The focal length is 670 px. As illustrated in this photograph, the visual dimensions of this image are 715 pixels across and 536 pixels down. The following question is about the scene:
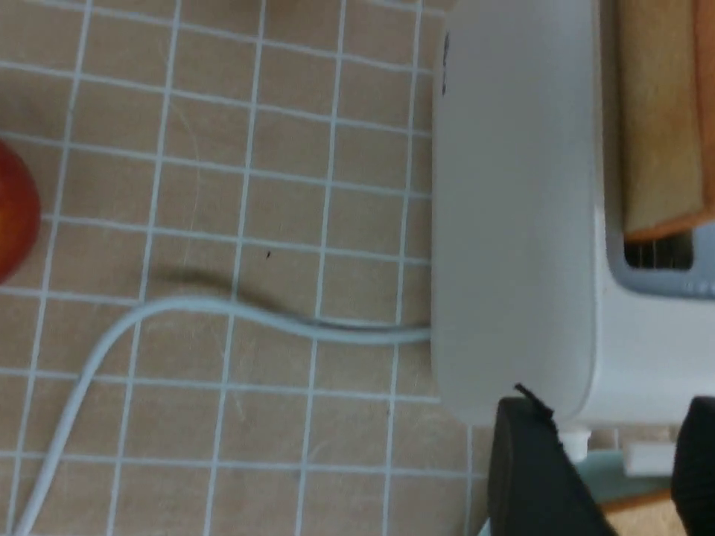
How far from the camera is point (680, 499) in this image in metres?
0.112

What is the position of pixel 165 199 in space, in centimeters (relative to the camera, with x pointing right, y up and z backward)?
(-10.7, 3.8, -37.6)

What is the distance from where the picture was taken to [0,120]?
0.358 metres

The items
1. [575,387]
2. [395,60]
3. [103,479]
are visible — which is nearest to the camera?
[575,387]

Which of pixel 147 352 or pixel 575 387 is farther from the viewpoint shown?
pixel 147 352

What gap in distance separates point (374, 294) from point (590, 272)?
0.577ft

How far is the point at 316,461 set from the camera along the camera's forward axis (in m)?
0.374

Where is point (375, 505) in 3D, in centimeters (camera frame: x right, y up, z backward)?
(1.0, -13.4, -37.9)

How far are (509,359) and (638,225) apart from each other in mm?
73

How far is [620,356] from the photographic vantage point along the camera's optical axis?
0.238 meters

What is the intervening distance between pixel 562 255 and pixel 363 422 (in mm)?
182

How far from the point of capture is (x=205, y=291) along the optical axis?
37.3 cm

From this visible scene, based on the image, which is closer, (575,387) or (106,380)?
(575,387)

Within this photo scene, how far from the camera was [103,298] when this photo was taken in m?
0.358

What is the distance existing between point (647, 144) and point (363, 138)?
20.5cm

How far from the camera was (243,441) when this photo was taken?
365 millimetres

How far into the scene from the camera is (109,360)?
354 mm

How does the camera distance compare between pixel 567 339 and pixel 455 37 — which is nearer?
pixel 567 339

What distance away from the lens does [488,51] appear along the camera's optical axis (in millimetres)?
320

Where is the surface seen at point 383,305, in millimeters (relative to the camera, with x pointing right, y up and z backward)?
(15, -22, -399)

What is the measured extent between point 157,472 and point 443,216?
0.666ft

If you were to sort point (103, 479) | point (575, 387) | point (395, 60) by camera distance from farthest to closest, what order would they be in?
point (395, 60)
point (103, 479)
point (575, 387)

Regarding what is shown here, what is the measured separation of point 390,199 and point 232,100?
4.35 inches
